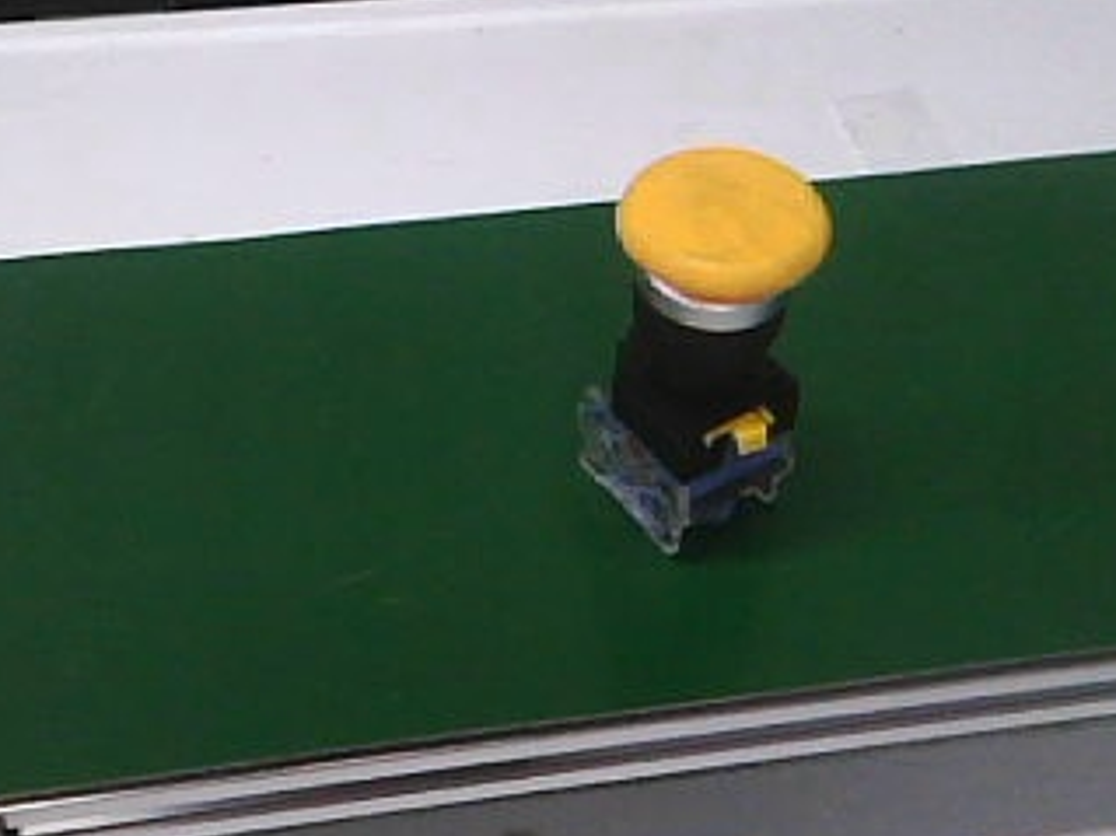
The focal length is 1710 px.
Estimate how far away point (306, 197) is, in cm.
52.6
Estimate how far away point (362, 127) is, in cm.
54.6
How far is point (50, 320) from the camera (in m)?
0.390
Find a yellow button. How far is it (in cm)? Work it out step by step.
Position in the image: (729, 225)
Opposite edges: (617, 225), (830, 225)
Size in pixels = 830 − 617 = 213 px
True size ≈ 3.7 cm
Depth = focal length × true size ÷ size in pixels = 1710 × 3.7 ÷ 213 = 29.7 cm
